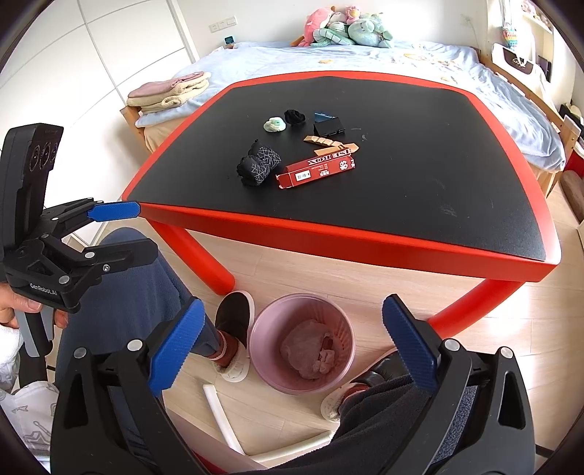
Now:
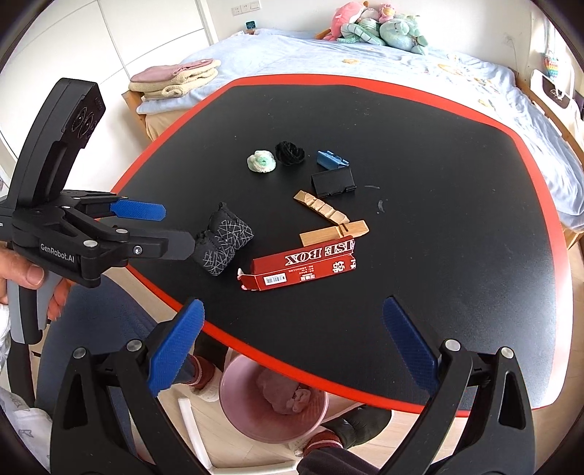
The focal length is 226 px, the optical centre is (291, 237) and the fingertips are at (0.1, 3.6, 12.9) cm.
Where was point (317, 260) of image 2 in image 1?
[329, 160]
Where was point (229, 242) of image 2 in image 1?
[265, 161]
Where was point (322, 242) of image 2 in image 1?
[330, 153]
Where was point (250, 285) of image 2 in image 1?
[286, 183]
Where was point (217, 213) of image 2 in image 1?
[256, 143]
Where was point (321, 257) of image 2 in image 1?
[331, 158]
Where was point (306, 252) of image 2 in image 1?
[320, 157]
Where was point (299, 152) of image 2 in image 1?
[301, 116]
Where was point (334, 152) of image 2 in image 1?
[325, 114]
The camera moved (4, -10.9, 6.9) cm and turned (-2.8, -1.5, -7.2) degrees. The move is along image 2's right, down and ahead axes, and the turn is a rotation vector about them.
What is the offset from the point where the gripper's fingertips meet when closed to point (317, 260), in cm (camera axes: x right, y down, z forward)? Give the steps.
Match in image 1: (329, 160)
Lens distortion: small
Without the rotation = (329, 160) rotated by (2.8, 1.5, 7.2) degrees = (346, 153)
Parallax in y = 153 - 260 = -107 px
Pixels from centre = 153 - 237 = -84 px
Depth = (focal length * move down - pixels from centre * move ahead) / parallax = (226 * (-10.9) - (-84) * 6.9) / (-107) = (-2463.4 - (-579.6)) / (-107) = -1883.8 / (-107) = 17.6 cm
Right of the camera = (x - centre x) * depth / focal length = (317 - 291) * 17.6 / 226 = 2.0 cm
Down from the camera = (y - centre y) * depth / focal length = (260 - 237) * 17.6 / 226 = 1.8 cm
From the fingertips = (right, down, depth) - fingertips = (2.0, 1.8, 17.6) - (0.1, 3.6, 12.9) = (1.9, -1.8, 4.7) cm
Between the fingers? no
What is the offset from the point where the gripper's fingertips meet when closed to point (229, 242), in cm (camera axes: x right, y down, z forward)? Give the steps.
Match in image 1: (265, 161)
Lens distortion: small
Without the rotation = (265, 161) rotated by (2.8, 1.5, 7.2) degrees = (281, 146)
Parallax in y = 146 - 242 = -96 px
Pixels from centre = 146 - 237 = -91 px
Depth = (focal length * move down - pixels from centre * move ahead) / parallax = (226 * (-10.9) - (-91) * 6.9) / (-96) = (-2463.4 - (-627.9)) / (-96) = -1835.5 / (-96) = 19.1 cm
Right of the camera ~ -5.5 cm
Down from the camera ~ 0.4 cm
From the fingertips = (right, down, depth) - fingertips = (-5.5, 0.4, 19.1) - (0.1, 3.6, 12.9) = (-5.6, -3.2, 6.2) cm
Between the fingers? no
